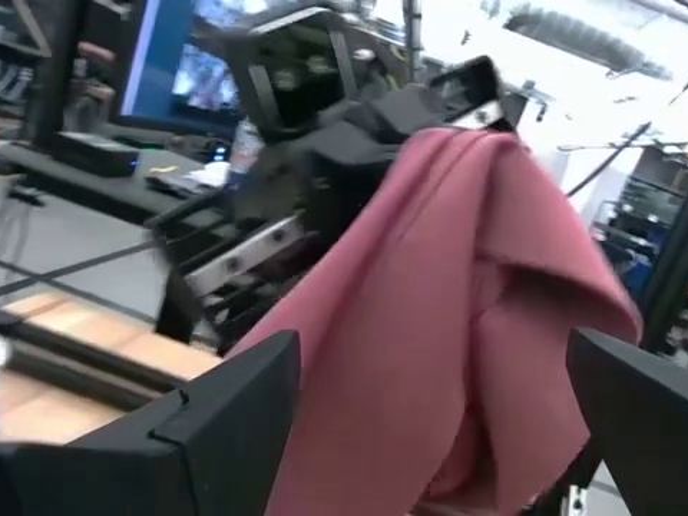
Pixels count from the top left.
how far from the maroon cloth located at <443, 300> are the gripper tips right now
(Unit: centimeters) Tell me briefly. The distance from the fingertips to the maroon cloth located at <443, 300> is 2 centimeters.
